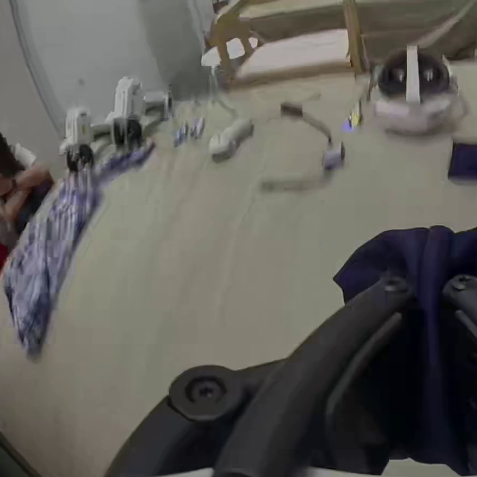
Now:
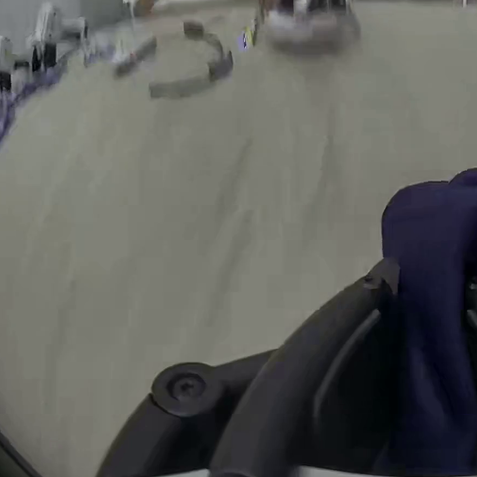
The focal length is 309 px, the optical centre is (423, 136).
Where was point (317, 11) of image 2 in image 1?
[428, 95]
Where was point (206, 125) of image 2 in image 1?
[333, 228]
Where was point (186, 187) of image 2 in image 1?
[325, 298]
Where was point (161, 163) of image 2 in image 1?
[291, 270]
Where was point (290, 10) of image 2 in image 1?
[400, 97]
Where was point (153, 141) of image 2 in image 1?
[277, 245]
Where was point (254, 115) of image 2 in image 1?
[382, 216]
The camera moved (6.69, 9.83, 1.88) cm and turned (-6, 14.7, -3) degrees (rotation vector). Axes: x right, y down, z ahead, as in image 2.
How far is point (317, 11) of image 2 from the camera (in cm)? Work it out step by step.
In image 1: (428, 95)
Lens distortion: too large to triangulate
Estimated depth: about 56.6 cm
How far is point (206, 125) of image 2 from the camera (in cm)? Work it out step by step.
In image 1: (333, 228)
Lens distortion: too large to triangulate
Estimated depth: about 37.5 cm
